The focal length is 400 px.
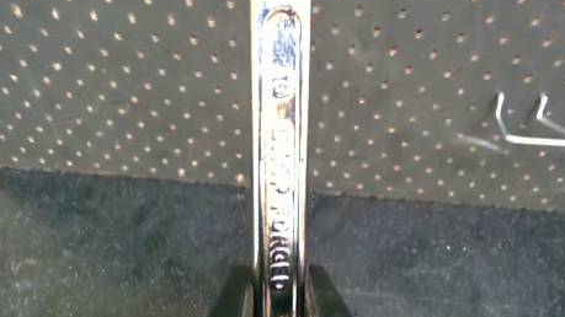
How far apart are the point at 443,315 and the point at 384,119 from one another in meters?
0.15

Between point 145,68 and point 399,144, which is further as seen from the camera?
point 399,144

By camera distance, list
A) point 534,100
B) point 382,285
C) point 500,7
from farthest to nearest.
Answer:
point 382,285, point 534,100, point 500,7

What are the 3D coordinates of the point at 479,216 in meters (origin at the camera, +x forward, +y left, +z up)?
(0.350, -0.169, -0.050)

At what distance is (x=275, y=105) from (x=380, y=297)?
265mm

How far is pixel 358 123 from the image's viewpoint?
0.995 ft

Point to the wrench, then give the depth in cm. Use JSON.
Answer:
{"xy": [281, 133], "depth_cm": 7.7}

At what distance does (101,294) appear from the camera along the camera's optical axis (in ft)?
0.98

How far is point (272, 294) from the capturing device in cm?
8.7

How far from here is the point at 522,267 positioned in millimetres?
322

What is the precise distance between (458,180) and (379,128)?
9.0 centimetres

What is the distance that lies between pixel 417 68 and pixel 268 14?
22.0 cm

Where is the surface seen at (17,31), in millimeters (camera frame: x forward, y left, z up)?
(266, 184, 89)

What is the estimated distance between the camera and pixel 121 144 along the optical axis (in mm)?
337

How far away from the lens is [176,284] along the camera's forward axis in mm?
305

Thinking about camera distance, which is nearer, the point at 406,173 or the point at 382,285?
the point at 382,285

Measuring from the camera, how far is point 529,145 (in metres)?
0.30

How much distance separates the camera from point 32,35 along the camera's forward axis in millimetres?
268
